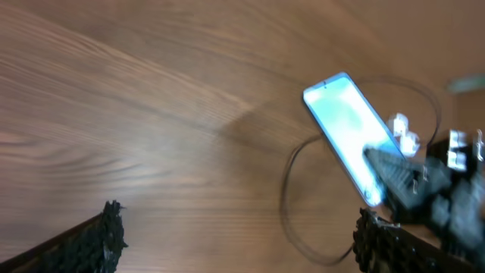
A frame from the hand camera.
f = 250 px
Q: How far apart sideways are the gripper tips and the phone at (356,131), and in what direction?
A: It's 142 millimetres to the right.
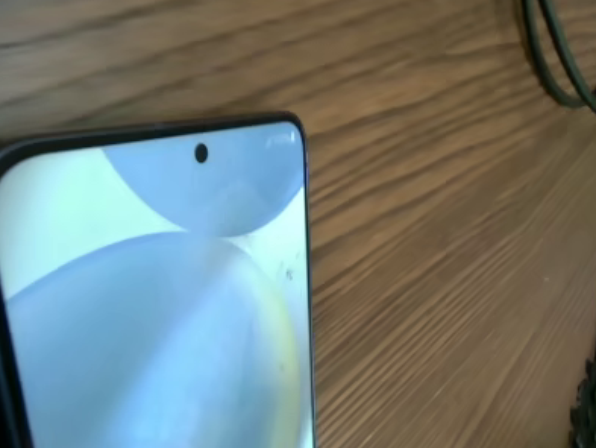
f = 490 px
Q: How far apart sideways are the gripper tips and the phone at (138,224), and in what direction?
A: It's 35 millimetres to the left.
